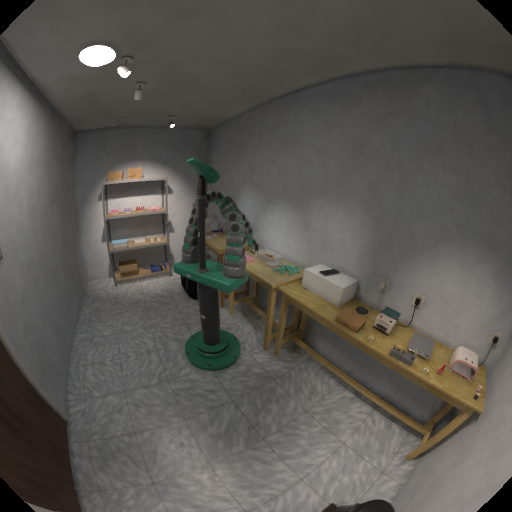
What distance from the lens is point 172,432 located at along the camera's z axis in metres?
0.93

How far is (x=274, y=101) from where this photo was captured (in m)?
1.74

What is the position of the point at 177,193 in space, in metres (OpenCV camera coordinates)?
(-1.339, -1.066, 3.185)

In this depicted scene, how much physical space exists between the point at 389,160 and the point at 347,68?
0.79 meters

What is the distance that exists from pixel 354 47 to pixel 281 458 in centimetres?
262.1

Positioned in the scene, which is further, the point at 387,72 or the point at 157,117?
the point at 157,117

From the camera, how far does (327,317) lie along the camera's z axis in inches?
47.03

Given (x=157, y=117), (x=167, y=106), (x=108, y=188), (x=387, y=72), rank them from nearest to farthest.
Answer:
1. (x=387, y=72)
2. (x=167, y=106)
3. (x=157, y=117)
4. (x=108, y=188)

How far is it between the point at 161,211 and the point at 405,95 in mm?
3134

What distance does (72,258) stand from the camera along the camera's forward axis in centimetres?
200.7

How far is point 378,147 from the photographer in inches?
41.61

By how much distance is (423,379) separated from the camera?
0.64 m

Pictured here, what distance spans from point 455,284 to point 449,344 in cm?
40.2

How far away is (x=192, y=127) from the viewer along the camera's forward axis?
288.2cm

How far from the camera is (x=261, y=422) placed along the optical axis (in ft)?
3.62

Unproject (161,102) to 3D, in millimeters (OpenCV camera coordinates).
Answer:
(-1087, -1766, 1695)

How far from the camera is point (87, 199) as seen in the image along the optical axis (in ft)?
7.60

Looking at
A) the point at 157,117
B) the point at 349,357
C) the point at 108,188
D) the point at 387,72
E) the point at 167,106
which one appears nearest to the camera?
the point at 387,72

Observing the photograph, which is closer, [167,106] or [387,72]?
[387,72]

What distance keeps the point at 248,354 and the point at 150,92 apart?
2798 mm

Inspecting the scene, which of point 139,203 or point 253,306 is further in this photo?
point 139,203

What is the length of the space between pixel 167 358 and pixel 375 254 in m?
1.94

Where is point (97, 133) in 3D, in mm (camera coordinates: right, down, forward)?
(-2434, -1882, 2045)
